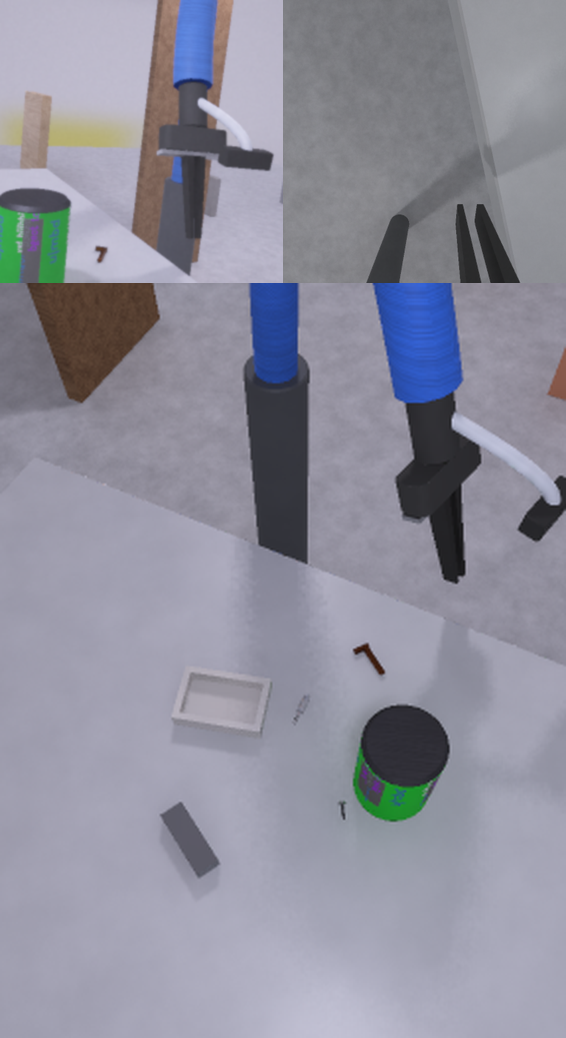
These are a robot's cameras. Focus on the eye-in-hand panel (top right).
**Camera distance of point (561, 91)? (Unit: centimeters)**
The depth is 14.1 cm.

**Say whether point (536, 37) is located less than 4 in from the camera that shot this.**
no

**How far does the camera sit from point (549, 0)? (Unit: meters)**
Roughly 0.136 m.

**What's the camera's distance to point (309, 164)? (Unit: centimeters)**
82.1 cm or so.

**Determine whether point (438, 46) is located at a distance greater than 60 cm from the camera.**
yes

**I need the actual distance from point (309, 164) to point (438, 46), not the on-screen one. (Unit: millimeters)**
roughly 766 mm

